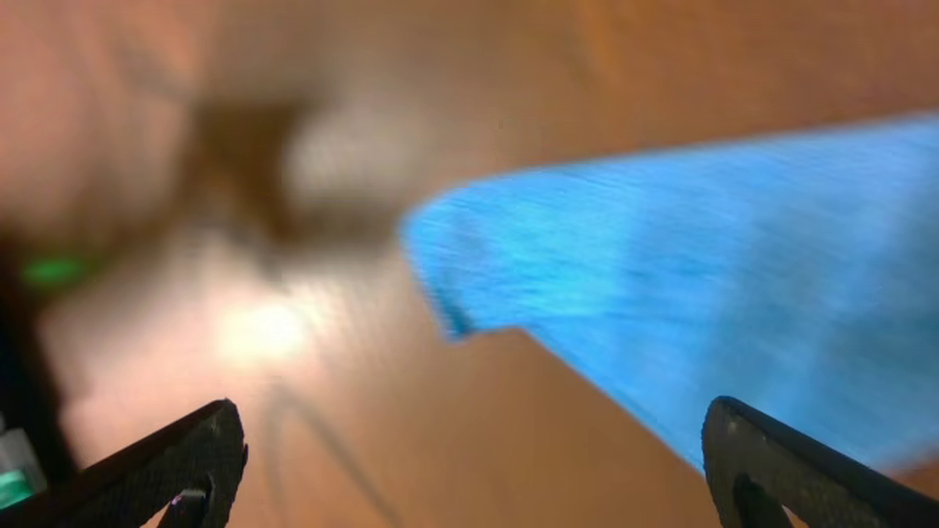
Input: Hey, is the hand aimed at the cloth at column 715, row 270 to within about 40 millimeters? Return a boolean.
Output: false
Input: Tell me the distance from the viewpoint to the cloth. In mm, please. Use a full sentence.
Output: The image puts the cloth at a depth of 210 millimeters.
